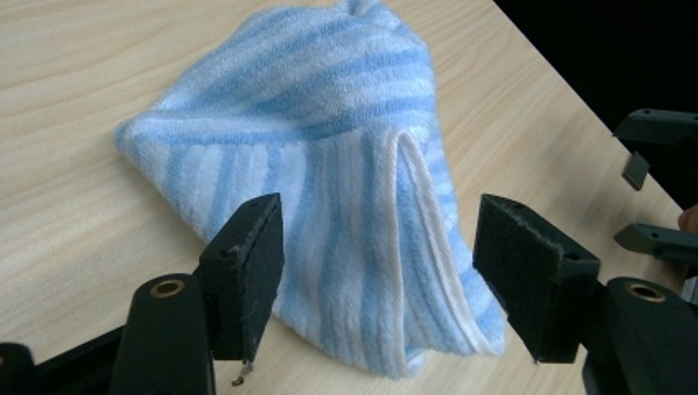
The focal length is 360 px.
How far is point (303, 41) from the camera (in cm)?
15.1
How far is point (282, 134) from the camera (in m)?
0.158
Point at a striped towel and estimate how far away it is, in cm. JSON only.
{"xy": [346, 165], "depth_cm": 14.0}
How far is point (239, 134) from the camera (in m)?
0.153
